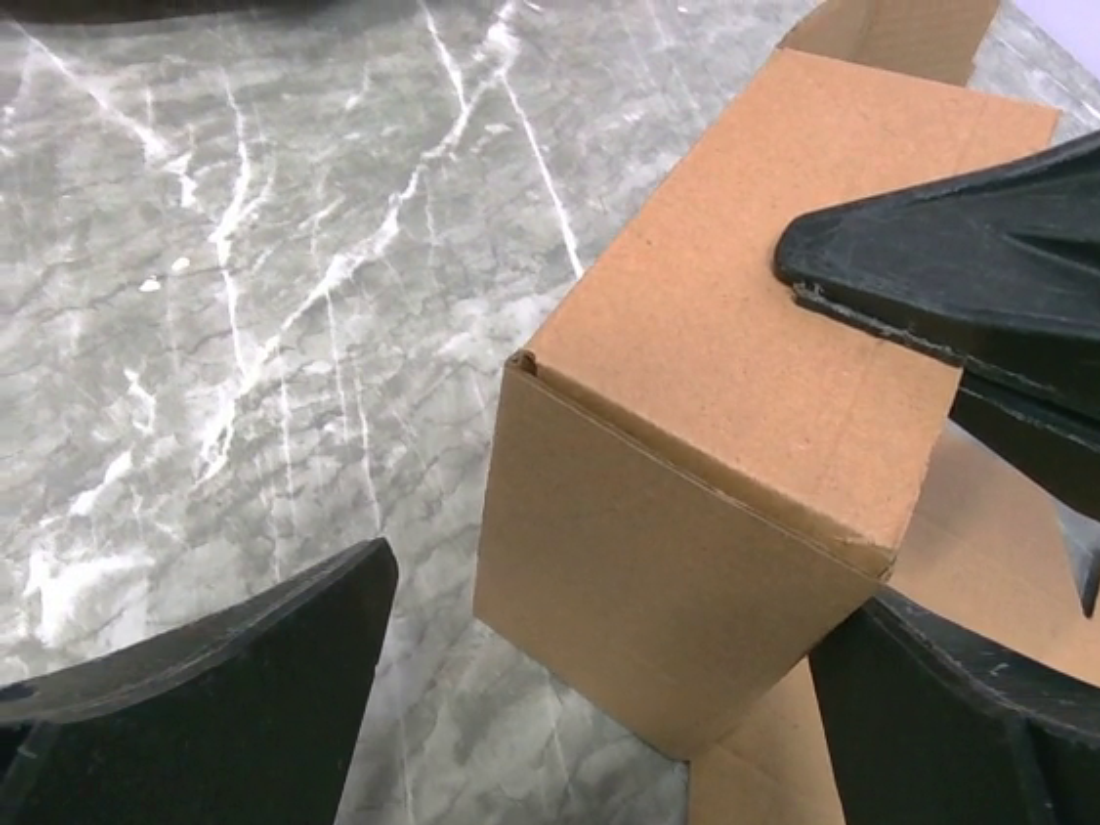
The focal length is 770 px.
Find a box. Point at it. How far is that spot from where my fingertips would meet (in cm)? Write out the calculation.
Where the fingertips would meet: pixel (592, 565), depth ≈ 14.9 cm
Box: pixel (710, 458), depth ≈ 10.4 cm
Forward = object depth - fingertip depth = 10.4 - 14.9 = -4.5 cm
Right of the fingertips ≈ 1.8 cm
Down from the fingertips ≈ -2.0 cm
Straight-line distance = sqrt(forward^2 + right^2 + down^2) = sqrt((-4.5)^2 + 1.8^2 + (-2.0)^2) = 5.2 cm
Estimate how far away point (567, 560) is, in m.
0.143
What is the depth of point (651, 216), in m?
0.129
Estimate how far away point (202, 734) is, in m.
0.085
